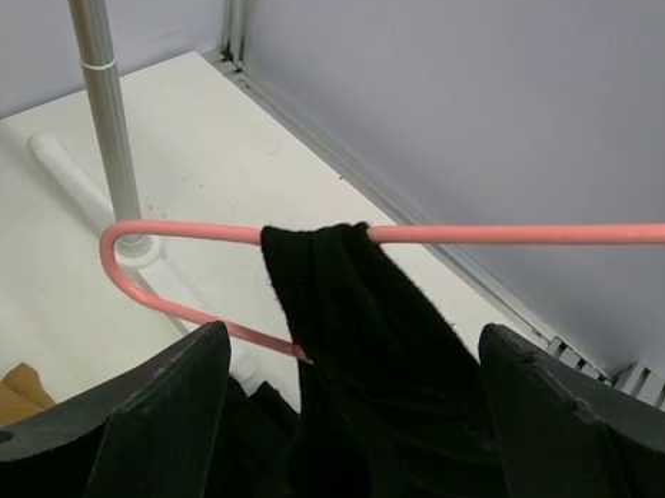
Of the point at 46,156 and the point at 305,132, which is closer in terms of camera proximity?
the point at 46,156

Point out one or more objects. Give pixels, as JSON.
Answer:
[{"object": "hanger", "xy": [594, 231]}]

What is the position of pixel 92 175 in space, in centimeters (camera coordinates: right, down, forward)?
(-27.7, -8.5, 66.3)

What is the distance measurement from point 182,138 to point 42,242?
0.219 m

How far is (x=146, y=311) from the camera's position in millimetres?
576

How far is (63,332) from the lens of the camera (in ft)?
1.785

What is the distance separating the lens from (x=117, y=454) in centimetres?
8.4

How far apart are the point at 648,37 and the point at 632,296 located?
289 millimetres

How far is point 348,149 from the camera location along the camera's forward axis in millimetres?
831

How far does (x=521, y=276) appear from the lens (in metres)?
0.725

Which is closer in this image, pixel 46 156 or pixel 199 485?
pixel 199 485

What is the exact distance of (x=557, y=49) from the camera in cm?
55.1

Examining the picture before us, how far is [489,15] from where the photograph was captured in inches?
22.96

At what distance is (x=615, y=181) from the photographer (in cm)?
57.4

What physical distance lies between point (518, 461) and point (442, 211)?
0.665 metres

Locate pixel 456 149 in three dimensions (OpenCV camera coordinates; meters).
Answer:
(0.157, -0.125, 0.697)

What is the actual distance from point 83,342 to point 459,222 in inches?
18.89

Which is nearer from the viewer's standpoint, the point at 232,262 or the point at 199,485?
the point at 199,485
